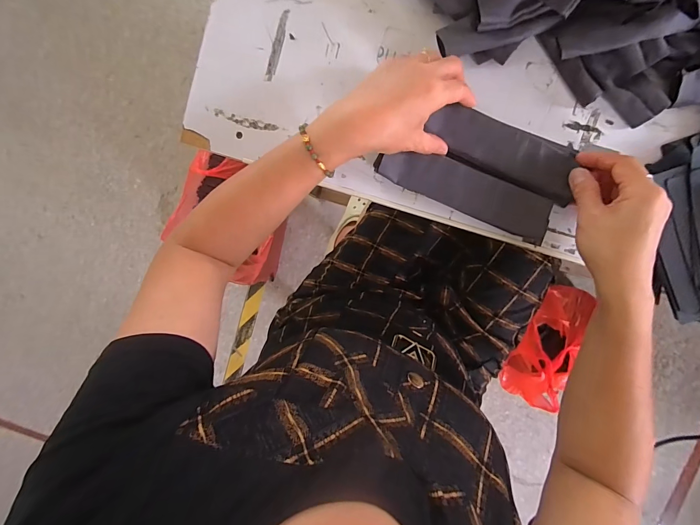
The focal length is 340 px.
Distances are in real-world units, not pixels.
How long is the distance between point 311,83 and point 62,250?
1402 millimetres

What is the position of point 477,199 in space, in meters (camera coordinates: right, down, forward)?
(0.140, -0.069, 0.369)

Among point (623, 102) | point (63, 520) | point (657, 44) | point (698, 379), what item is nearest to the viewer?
point (63, 520)

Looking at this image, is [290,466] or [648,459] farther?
[648,459]

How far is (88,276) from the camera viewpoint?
1317 mm

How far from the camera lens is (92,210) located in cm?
126.4

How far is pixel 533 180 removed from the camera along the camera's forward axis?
355mm

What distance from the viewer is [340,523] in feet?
0.653

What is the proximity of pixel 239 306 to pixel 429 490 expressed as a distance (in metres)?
1.100

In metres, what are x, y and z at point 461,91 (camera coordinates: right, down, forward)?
(0.105, -0.160, 0.316)

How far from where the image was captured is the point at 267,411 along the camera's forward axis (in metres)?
0.238

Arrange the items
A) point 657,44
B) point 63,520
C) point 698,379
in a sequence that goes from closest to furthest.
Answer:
point 63,520, point 657,44, point 698,379

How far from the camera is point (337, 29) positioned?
384 mm

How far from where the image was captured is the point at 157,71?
117.4 centimetres

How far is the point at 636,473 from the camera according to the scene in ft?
1.067

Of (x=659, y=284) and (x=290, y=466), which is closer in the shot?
(x=290, y=466)

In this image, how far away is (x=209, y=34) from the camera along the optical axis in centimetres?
39.4

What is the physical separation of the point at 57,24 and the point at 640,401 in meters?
1.899

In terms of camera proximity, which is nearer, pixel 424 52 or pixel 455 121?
pixel 424 52

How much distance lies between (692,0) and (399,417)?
430mm

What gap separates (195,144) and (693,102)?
54.4cm

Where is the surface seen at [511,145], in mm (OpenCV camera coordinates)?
(170, -123, 356)

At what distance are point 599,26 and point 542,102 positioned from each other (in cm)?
7.4
